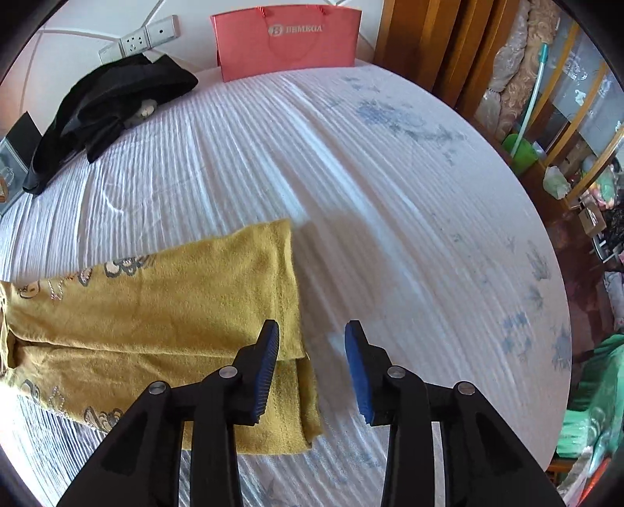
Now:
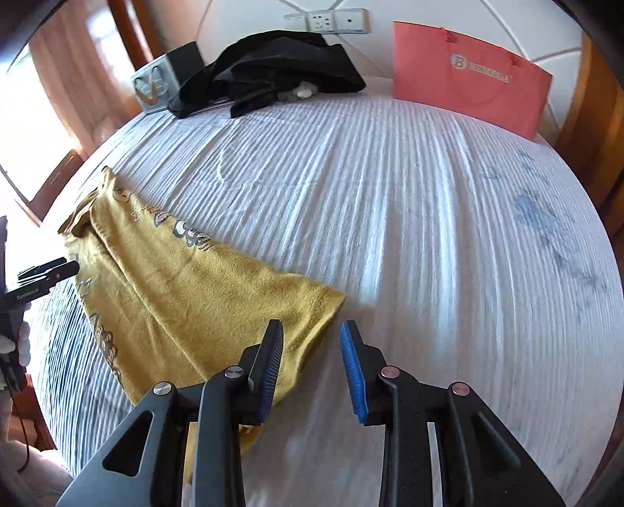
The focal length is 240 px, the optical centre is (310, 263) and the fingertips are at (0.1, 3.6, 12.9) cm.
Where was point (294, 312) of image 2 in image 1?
[261, 253]
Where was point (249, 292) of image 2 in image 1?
[214, 267]
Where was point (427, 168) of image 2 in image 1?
[282, 120]
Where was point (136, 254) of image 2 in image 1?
[82, 322]
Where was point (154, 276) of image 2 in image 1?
[115, 323]
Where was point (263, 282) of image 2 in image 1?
[222, 250]
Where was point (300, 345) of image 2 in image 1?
[285, 267]
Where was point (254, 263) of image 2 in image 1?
[203, 243]
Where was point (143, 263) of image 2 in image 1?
[95, 323]
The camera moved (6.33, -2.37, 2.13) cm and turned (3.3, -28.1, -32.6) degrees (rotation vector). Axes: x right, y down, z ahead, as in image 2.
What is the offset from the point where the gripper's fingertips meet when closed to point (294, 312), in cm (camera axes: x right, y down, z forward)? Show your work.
Same point in image 1: (261, 253)
Lens distortion: small
Without the rotation = (261, 253) rotated by (-3.3, 28.1, 32.6) degrees = (385, 275)
Disparity in x = 385 - 294 = 91 px
Pixels from centre = 385 - 310 = 75 px
Depth = (focal length × move right - pixels from centre × move ahead) / disparity = (240 × 6.33 - 75 × 2.13) / 91 = (1519.2 - 159.75) / 91 = 1359.45 / 91 = 14.9 cm
Right of the camera = (x - centre x) × depth / focal length = (294 - 310) × 14.9 / 240 = -1.0 cm
Down from the camera = (y - centre y) × depth / focal length = (312 - 263) × 14.9 / 240 = 3.0 cm
Offset = (right, down, depth) - fingertips = (-1.0, 3.0, 14.9) - (0.1, 3.6, 12.9) = (-1.1, -0.6, 2.0) cm
Between the fingers? no
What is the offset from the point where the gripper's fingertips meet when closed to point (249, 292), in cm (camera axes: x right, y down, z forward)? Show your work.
Same point in image 1: (214, 267)
Lens distortion: small
Without the rotation = (214, 267) rotated by (-3.3, 28.1, 32.6) degrees = (339, 263)
Disparity in x = 339 - 249 = 90 px
Pixels from centre = 339 - 310 = 29 px
Depth = (focal length × move right - pixels from centre × move ahead) / disparity = (240 × 6.33 - 29 × 2.13) / 90 = (1519.2 - 61.77) / 90 = 1457.43 / 90 = 16.2 cm
Right of the camera = (x - centre x) × depth / focal length = (249 - 310) × 16.2 / 240 = -4.1 cm
Down from the camera = (y - centre y) × depth / focal length = (292 - 263) × 16.2 / 240 = 2.0 cm
Offset = (right, down, depth) - fingertips = (-4.1, 2.0, 16.2) - (0.1, 3.6, 12.9) = (-4.2, -1.6, 3.3) cm
Between the fingers? no
